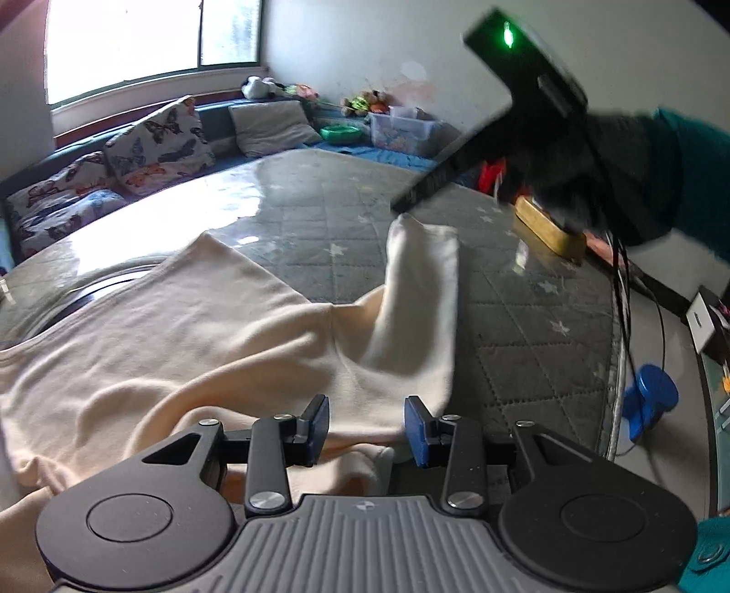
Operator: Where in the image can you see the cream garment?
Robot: [183, 342]
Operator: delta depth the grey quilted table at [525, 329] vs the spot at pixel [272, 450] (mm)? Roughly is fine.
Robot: 181
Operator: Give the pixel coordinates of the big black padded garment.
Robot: not in frame
